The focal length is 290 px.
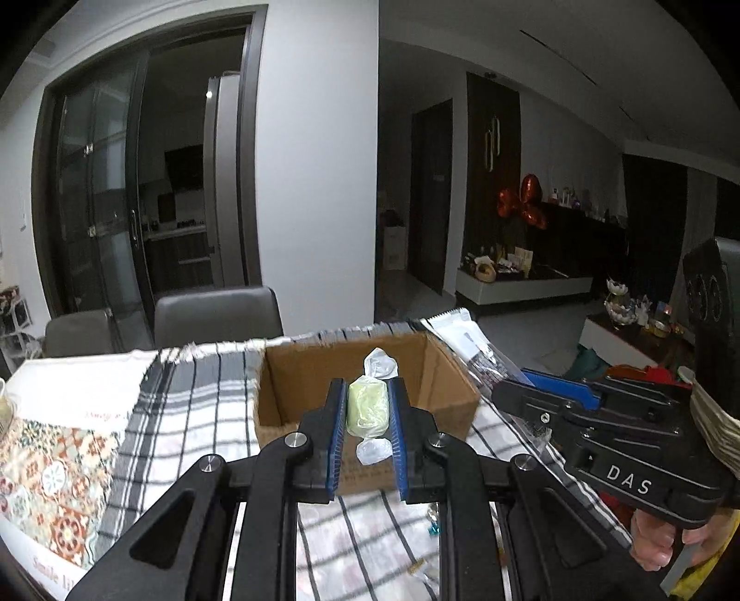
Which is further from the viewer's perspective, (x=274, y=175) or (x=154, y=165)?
(x=154, y=165)

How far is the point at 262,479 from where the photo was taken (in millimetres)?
61

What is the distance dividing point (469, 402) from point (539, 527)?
23.7cm

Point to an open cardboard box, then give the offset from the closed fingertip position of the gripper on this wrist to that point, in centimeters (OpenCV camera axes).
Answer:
[443,397], offset (10.3, 7.6, 22.8)

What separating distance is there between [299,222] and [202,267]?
2294 millimetres

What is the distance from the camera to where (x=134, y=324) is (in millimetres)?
1305

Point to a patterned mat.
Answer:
(50,471)

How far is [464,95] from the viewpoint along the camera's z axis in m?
1.89

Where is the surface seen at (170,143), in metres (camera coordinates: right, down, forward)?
(-2.342, -2.050, 2.329)

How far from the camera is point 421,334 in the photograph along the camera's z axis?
1.284ft

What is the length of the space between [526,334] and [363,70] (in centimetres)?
227.6

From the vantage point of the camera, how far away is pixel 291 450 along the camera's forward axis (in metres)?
0.07

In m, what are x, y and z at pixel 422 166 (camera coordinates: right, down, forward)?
(0.647, -1.717, 2.946)

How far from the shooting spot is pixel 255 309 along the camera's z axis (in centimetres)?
69.7

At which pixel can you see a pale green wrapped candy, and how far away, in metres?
(367, 408), 0.115 metres

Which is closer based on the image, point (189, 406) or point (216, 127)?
point (189, 406)

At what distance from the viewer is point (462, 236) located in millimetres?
2426

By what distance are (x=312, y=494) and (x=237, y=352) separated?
0.62m

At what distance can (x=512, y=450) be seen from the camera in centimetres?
36.0

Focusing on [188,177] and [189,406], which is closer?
[189,406]
